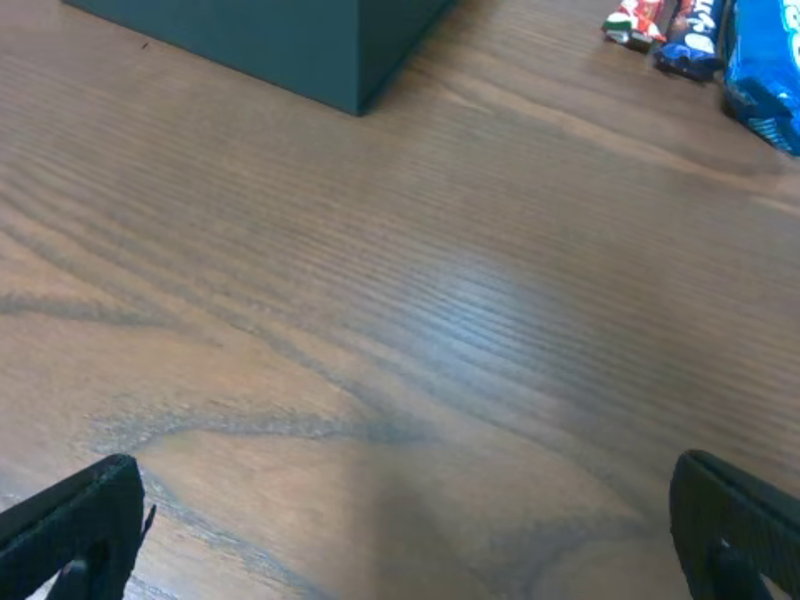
1. Does the blue Oreo pack @ (772, 24) lie on the left-hand or right-hand side of the gripper?
right
2. In the wrist image, what vertical offset does the blue Oreo pack @ (772, 24) have from the end effector's pointing axis?
85 millimetres up
3. What is the depth value of the blue Oreo pack @ (772, 24)?
290 millimetres
